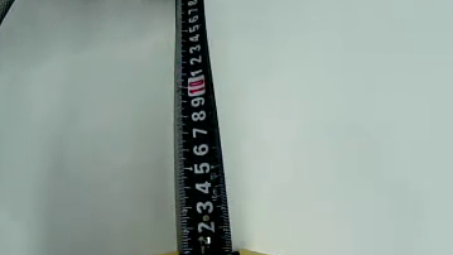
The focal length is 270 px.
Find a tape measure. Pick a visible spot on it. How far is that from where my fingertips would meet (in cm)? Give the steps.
Where the fingertips would meet: at (210, 249), depth ≈ 12.5 cm
Tape measure: at (205, 227), depth ≈ 11.7 cm
Ahead = object depth − fingertip depth = 11.7 − 12.5 = -0.8 cm
Right of the fingertips ≈ -0.3 cm
Down from the fingertips ≈ -1.5 cm
Straight-line distance = √(ahead² + right² + down²) = √((-0.8)² + (-0.3)² + (-1.5)²) = 1.7 cm
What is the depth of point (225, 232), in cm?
11.7
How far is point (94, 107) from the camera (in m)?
0.17
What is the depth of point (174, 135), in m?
0.16
